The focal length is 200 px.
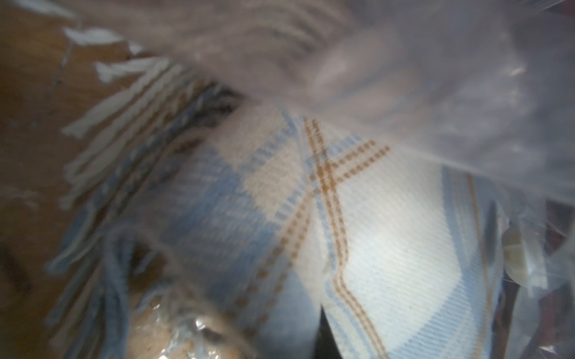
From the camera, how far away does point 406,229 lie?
9.5cm

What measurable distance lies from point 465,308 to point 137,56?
0.20 metres

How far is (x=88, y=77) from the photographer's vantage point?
0.09 meters

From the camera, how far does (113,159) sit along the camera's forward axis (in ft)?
0.28

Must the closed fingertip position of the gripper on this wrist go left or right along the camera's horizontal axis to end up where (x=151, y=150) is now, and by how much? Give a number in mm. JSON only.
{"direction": "left", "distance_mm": 60}

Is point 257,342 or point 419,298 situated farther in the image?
point 419,298

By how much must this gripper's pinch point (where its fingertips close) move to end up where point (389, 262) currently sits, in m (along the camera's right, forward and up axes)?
(0.047, 0.000, 0.013)

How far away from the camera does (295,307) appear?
0.07 metres

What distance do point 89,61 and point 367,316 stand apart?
166 millimetres

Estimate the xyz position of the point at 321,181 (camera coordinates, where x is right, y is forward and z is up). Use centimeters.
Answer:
(1.4, 8.7, -0.1)

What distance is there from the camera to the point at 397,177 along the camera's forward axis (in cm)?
9.3

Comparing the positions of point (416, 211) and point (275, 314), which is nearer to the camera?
point (275, 314)

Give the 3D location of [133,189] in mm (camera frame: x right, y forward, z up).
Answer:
(-66, 84, -4)

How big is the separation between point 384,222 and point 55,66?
15.0 cm

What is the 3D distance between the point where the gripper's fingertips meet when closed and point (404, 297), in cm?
5.6

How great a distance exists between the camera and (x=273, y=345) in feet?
0.20

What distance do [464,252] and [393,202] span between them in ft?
0.19

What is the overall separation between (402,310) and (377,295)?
16 mm

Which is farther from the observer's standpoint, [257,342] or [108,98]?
[108,98]

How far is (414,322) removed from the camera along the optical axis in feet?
0.33

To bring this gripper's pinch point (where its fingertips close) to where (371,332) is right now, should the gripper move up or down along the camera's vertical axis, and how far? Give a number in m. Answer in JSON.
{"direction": "down", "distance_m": 0.021}

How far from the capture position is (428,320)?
0.336 feet

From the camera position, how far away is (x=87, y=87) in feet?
0.28

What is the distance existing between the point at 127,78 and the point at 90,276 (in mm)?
78

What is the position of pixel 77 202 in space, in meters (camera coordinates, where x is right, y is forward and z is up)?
(-0.086, 0.081, -0.009)
